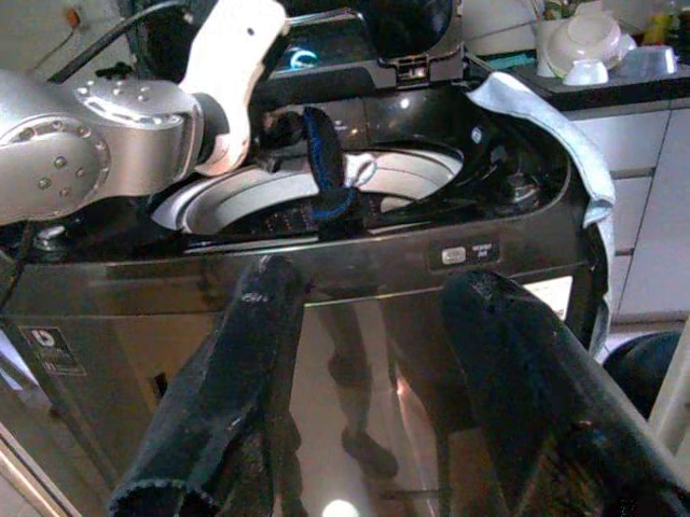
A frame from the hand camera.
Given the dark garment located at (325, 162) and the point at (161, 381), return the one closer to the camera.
the dark garment located at (325, 162)
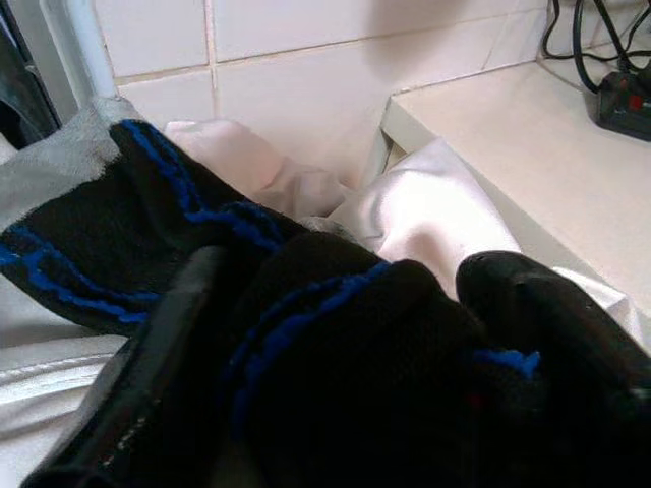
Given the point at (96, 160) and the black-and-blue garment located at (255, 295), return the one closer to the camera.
the black-and-blue garment located at (255, 295)
